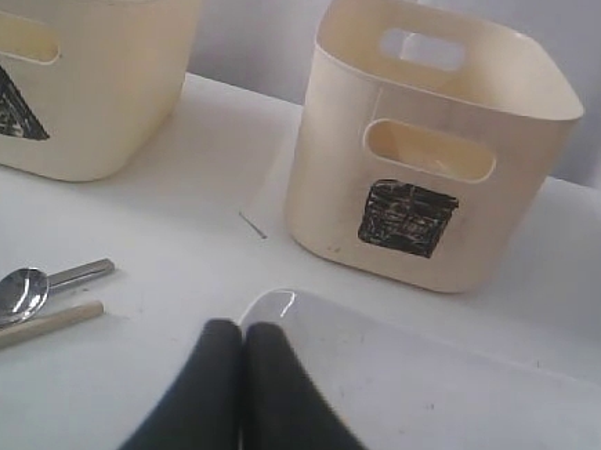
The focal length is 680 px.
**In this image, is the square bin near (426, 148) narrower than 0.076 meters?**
No.

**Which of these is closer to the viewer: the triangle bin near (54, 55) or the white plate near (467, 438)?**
The white plate.

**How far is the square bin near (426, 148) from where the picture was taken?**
44.7 centimeters.

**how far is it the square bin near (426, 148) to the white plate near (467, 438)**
17.8 centimeters.

